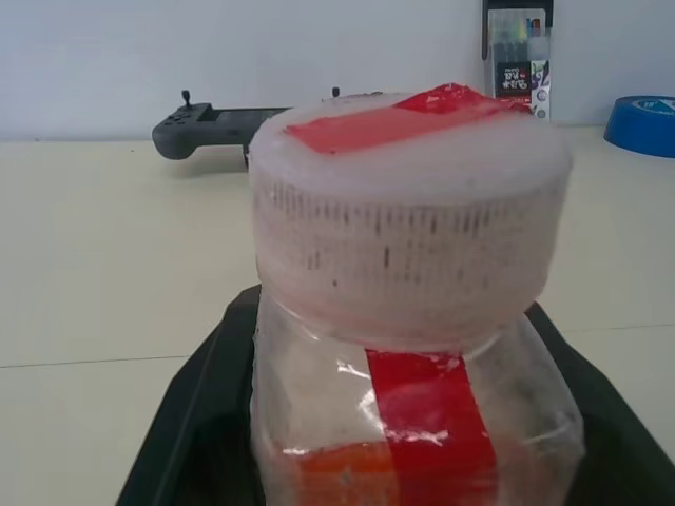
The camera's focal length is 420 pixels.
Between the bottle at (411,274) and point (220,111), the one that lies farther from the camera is point (220,111).
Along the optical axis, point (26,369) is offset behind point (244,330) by 0.147 metres.
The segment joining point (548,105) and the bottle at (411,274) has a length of 0.539 metres.
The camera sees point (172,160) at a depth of 0.470 metres.
